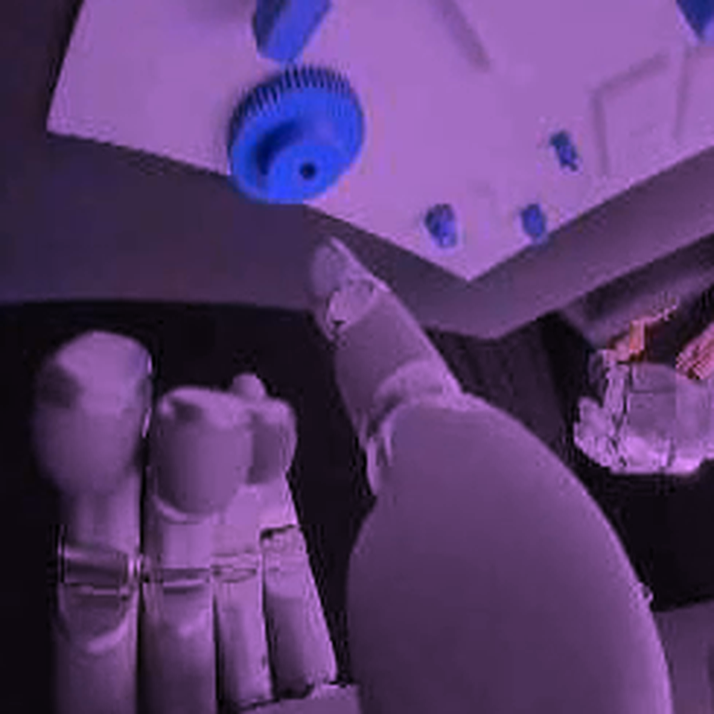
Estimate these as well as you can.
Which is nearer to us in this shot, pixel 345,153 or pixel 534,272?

pixel 345,153

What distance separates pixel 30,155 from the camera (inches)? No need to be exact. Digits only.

5

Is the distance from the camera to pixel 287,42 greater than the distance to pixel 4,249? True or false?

False.

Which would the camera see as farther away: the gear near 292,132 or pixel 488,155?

pixel 488,155

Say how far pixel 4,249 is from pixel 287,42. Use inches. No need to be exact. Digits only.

6

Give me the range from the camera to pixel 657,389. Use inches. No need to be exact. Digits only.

15

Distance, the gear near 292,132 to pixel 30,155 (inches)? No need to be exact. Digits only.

4

